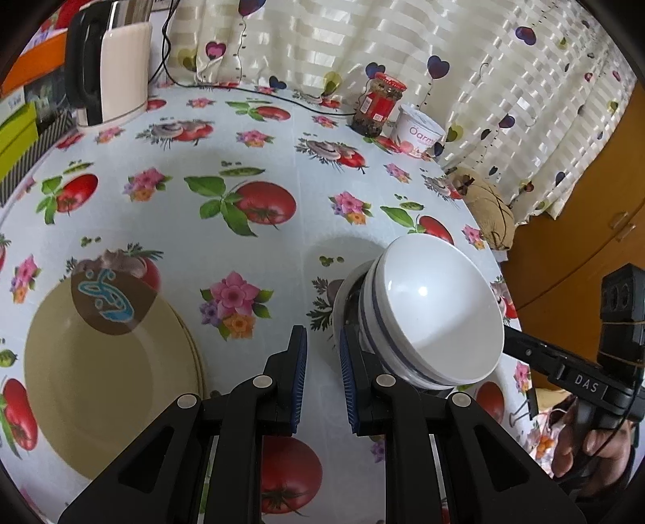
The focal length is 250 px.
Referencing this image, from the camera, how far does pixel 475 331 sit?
14.8 centimetres

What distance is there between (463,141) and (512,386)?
0.64 meters

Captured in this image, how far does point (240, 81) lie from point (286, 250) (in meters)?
0.47

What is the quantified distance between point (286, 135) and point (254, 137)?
0.180 feet

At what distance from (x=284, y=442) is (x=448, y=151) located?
2.534ft

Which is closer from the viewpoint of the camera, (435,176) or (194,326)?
(194,326)

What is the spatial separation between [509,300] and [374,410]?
0.38m

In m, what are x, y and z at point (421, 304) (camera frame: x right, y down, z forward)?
(0.072, 0.024, 0.168)

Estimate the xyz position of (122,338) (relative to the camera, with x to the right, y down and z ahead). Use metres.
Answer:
(-0.129, 0.044, 0.119)

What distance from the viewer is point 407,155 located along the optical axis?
18.27 inches

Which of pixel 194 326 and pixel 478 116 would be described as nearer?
pixel 194 326

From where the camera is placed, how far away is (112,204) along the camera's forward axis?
0.602ft

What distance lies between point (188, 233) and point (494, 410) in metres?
0.38

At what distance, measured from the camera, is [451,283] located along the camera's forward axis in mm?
171

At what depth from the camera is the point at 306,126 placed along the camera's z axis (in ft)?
1.26

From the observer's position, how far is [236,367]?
16.1 cm

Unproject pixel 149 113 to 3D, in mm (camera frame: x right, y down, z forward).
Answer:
(-290, -266, 282)

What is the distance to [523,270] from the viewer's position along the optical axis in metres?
0.78

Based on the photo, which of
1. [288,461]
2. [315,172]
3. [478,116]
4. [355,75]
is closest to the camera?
[288,461]

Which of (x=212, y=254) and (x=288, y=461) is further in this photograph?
(x=212, y=254)

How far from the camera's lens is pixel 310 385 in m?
0.17

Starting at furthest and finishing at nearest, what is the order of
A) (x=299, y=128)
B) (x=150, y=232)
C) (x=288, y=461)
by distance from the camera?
1. (x=299, y=128)
2. (x=150, y=232)
3. (x=288, y=461)

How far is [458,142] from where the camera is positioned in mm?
564
